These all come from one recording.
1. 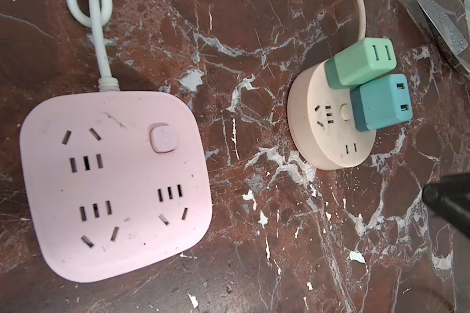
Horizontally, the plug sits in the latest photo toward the right.
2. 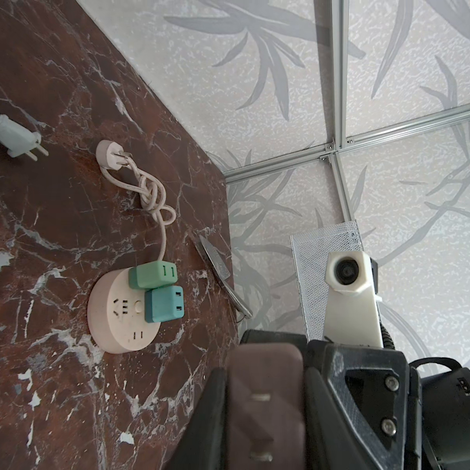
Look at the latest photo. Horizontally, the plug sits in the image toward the left.
